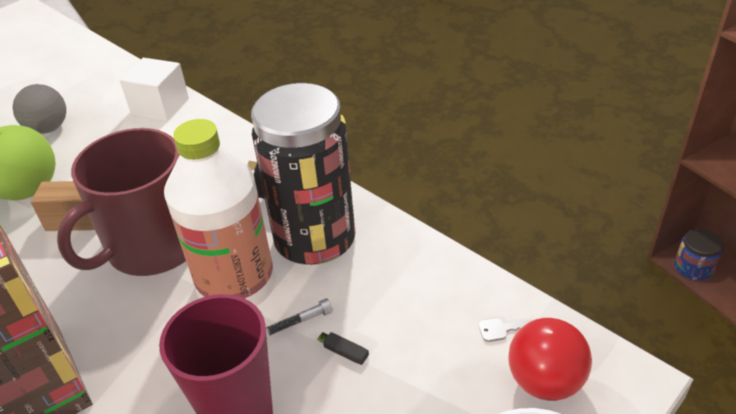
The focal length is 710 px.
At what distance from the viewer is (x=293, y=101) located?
0.54 meters

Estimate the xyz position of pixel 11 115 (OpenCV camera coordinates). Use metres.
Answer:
(-0.405, -0.104, 0.806)

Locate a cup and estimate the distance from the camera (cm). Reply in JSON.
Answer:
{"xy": [218, 349], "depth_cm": 48.6}

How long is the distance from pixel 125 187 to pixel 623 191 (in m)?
1.59

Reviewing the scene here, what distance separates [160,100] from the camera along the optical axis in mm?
761

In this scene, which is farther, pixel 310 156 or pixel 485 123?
pixel 485 123

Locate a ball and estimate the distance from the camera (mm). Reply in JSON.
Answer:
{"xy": [549, 359], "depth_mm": 469}

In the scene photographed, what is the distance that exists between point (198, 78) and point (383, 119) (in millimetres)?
703

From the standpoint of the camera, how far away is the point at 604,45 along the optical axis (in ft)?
8.18

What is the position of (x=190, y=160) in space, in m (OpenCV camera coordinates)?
(-0.123, -0.032, 0.495)

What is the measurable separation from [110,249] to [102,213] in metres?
0.04

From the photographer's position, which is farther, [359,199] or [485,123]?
[485,123]

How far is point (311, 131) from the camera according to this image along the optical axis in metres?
0.52

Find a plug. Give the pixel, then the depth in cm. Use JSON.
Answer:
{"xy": [344, 347], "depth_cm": 53.7}

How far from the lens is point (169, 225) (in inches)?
23.21

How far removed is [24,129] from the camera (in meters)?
0.68

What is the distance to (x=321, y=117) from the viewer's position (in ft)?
1.72

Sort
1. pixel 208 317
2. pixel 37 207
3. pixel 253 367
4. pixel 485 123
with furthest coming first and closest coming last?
pixel 485 123, pixel 37 207, pixel 208 317, pixel 253 367

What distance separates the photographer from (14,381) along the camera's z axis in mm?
467

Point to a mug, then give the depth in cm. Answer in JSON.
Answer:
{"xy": [128, 214], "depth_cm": 56.4}

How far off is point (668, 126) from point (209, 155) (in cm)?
194.2
